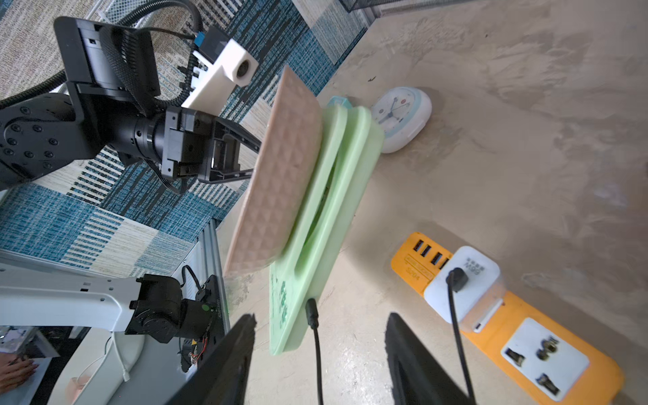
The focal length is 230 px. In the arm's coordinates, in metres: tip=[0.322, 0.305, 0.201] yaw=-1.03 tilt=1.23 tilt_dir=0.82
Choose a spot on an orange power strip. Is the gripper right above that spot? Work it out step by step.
Orange power strip: at (411, 272)
Spot straight below the gripper: (443, 367)
Error right in the picture ≈ 0.000 m
Error up in the picture ≈ 0.075 m
Picture right, in the arm's axes = (cos(yaw), sin(yaw)) = (cos(-1.03), sin(-1.03)) = (0.515, -0.857)
Picture up, in the arm's axes = (-sin(yaw), cos(yaw)) = (0.857, 0.515)
Move = error right × picture right + error up × picture up = 0.000 × (0.515, -0.857) + 0.075 × (0.857, 0.515) = (0.064, 0.039) m
New position = tip + move = (0.322, 0.305) + (0.064, 0.039) = (0.386, 0.344) m
Distance to move = √(0.064² + 0.039²) = 0.075 m
Lined up (within 0.02 m)? 0.075 ≥ 0.02, so no
